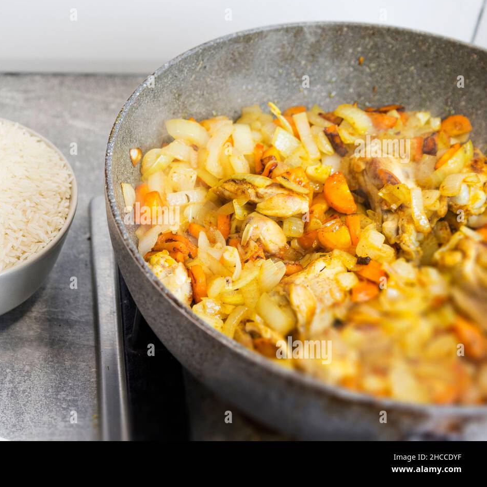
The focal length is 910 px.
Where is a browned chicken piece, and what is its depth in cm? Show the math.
Location: (402, 211)
Edge pixels: (370, 158), (421, 254)
Size in the image = sqrt((421 - 370)**2 + (254 - 158)**2) = 109 px
Physical size ~ 6.0 cm
Depth = focal length * physical size / size in the image = 910 * 6.0 / 109 = 50.1 cm
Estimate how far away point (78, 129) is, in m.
0.724
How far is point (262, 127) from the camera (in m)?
0.567
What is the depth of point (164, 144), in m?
0.557
